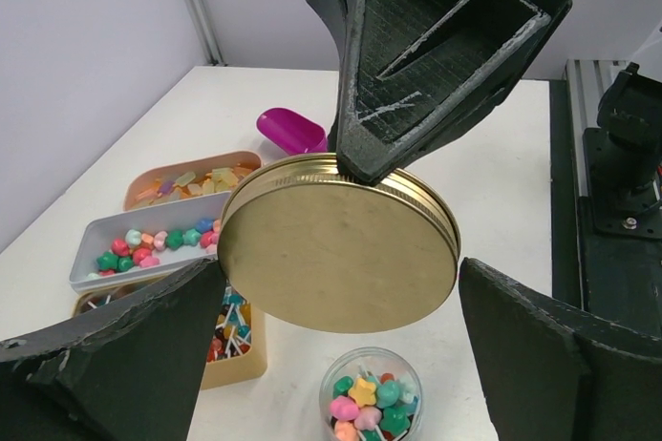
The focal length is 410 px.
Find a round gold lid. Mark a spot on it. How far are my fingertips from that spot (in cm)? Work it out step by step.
Where the fingertips would meet: at (344, 270), depth ≈ 14.9 cm
Round gold lid: at (337, 243), depth ≈ 13.1 cm
Ahead = object depth − fingertip depth = 13.1 − 14.9 = -1.8 cm
Right of the fingertips ≈ -0.2 cm
Down from the fingertips ≈ -1.1 cm
Straight-line distance = √(ahead² + right² + down²) = √((-1.8)² + (-0.2)² + (-1.1)²) = 2.1 cm
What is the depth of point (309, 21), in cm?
80.3
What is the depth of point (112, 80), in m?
0.696
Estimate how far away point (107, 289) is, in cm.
44.0
